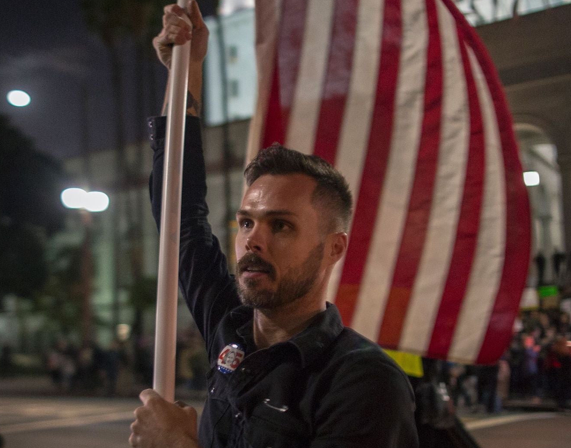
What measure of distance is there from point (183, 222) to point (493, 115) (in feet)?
10.5

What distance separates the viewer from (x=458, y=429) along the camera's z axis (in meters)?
6.44

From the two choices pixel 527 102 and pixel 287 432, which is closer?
pixel 287 432

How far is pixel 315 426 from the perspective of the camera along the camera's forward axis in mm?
1656

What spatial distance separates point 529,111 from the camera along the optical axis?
1199 inches

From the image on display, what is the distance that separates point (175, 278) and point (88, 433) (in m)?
12.8

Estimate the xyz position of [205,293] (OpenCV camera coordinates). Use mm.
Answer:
(-251, 218, 2402)

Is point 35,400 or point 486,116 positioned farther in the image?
point 35,400

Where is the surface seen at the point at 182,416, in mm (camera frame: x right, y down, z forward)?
(-224, 422, 1672)

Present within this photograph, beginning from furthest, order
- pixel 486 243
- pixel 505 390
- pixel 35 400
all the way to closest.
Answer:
pixel 35 400 → pixel 505 390 → pixel 486 243

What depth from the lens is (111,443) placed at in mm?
12164

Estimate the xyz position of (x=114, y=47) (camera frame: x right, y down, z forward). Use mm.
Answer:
(-7596, -7829, 34307)

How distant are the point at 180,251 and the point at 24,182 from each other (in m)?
41.0

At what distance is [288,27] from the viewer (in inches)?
198

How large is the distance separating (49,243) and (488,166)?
52150 millimetres

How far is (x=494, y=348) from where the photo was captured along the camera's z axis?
4.82m

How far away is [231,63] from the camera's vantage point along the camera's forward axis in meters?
68.6

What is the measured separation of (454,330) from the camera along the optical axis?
491cm

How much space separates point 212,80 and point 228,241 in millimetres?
37643

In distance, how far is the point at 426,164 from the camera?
510 cm

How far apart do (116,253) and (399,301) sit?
34168mm

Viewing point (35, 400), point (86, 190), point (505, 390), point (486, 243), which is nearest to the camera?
point (486, 243)

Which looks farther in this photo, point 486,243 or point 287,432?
point 486,243
